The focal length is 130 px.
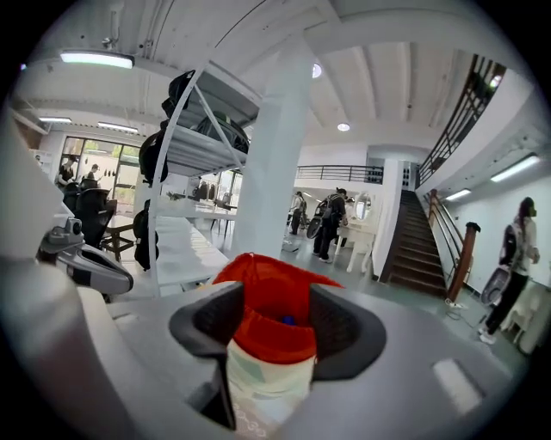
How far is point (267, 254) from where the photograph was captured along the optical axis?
766 millimetres

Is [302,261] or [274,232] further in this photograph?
[302,261]

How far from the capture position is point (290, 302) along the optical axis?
20.8 centimetres

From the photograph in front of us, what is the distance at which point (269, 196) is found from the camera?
67.3 centimetres

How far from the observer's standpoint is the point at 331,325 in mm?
63

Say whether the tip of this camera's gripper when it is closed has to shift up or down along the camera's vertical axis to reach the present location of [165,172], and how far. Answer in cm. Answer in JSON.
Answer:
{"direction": "up", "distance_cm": 29.0}

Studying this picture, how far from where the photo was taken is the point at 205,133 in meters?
0.65

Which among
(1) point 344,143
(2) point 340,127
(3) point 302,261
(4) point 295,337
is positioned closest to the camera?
(4) point 295,337

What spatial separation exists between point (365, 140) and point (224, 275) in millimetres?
6757

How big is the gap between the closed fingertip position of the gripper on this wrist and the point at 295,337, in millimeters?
70

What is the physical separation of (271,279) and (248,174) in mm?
635

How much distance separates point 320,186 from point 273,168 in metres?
5.69

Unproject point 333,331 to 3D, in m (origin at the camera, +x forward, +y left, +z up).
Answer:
(0.060, -0.034, -0.067)

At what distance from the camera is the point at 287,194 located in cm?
77.8

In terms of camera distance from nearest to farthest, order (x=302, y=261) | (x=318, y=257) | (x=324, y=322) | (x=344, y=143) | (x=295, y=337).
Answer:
(x=324, y=322) < (x=295, y=337) < (x=302, y=261) < (x=318, y=257) < (x=344, y=143)

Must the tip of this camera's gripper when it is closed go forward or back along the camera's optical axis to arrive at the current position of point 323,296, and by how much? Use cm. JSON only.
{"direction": "back", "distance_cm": 3.3}

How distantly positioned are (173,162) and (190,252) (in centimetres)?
98.2

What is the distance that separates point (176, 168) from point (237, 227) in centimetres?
142.9

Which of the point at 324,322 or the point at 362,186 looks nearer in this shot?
the point at 324,322

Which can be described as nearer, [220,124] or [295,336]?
[295,336]

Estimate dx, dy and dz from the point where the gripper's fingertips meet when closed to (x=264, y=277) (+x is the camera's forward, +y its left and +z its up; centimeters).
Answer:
(11.7, 1.6, -5.1)

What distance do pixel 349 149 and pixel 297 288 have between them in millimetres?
6729

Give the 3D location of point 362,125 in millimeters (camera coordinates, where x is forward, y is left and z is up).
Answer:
(4338, -3661, 4087)

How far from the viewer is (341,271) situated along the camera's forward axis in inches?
81.46

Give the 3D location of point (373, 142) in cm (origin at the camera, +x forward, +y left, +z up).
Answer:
(429.6, -404.1, 329.0)

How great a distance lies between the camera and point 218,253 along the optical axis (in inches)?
45.31

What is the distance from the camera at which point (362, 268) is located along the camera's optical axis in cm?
207.9
